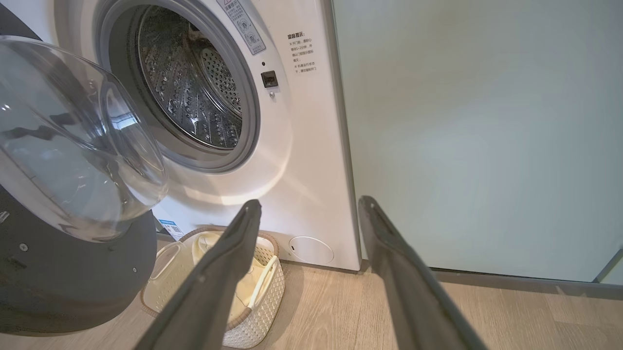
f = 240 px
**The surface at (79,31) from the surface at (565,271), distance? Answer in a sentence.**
The direct distance between the surface at (79,31) and the surface at (565,271) works out to 94.9 cm.

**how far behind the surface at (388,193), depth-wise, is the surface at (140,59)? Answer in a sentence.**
The additional distance from the camera to the surface at (140,59), beyond the surface at (388,193), is 6.4 cm.

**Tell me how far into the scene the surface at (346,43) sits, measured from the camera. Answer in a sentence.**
Looking through the camera, the surface at (346,43) is about 26.7 cm away.

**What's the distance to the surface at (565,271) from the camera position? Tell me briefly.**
The surface at (565,271) is at a depth of 39.4 cm.

